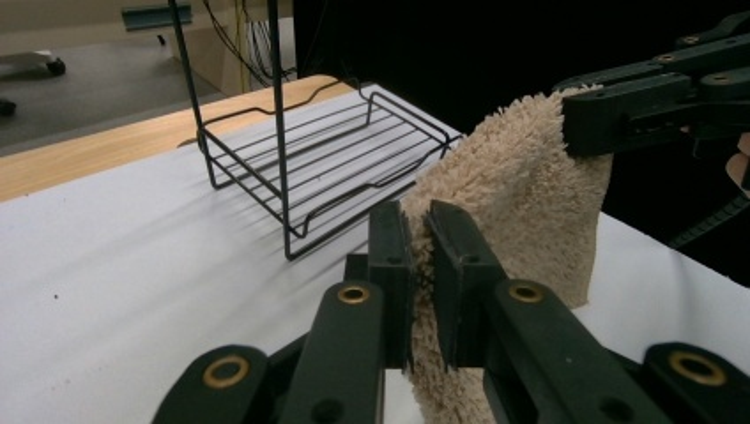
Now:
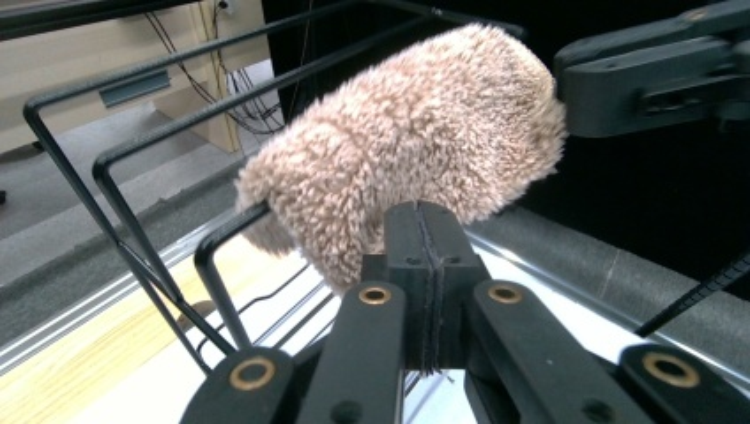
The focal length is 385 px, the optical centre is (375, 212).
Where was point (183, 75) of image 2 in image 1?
[206, 13]
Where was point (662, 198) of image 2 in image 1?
[651, 185]
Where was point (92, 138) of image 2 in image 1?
[107, 72]
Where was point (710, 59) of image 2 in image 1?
moved
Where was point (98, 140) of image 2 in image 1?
[112, 74]
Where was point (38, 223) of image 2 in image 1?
[42, 137]
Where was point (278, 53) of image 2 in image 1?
[300, 6]
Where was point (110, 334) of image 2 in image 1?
[114, 145]
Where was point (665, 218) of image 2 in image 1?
[652, 205]
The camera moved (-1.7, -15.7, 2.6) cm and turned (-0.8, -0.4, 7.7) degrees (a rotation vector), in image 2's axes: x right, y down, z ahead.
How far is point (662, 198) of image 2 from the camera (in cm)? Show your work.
Match in image 1: (651, 185)
Lens distortion: small
With the camera's turn undone = (651, 185) rotated by (0.8, 0.4, -7.7) degrees = (649, 142)
Shift in y = 142 − 198 = -56 px
Pixels from centre = 142 − 212 = -70 px
Depth = (focal length × move down − pixels from centre × move ahead) ÷ shift = (385 × (-15.7) − (-70) × 2.6) ÷ (-56) = (-6044.5 − (-182)) ÷ (-56) = -5862.5 ÷ (-56) = 104.7 cm
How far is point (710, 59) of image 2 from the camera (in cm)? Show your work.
Match in image 1: it moved, so can't triangulate
Depth by eye ≈ 12.3 cm
